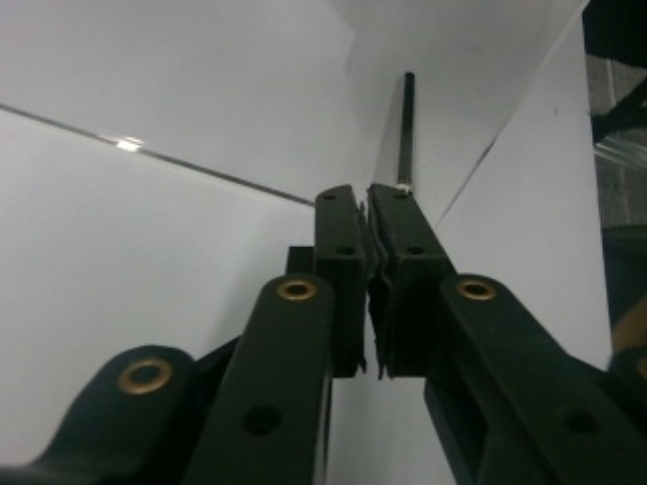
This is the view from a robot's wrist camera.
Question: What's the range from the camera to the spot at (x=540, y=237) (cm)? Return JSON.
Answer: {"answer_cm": 15.6}

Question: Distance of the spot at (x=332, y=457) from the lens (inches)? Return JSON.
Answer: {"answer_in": 4.3}

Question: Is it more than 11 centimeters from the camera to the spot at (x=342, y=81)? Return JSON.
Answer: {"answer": true}

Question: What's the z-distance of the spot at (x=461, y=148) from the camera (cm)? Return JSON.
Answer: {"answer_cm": 17.0}

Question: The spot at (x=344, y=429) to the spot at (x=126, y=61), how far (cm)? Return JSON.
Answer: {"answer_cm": 14.5}

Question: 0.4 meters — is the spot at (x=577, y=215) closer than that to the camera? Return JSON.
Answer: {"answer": true}

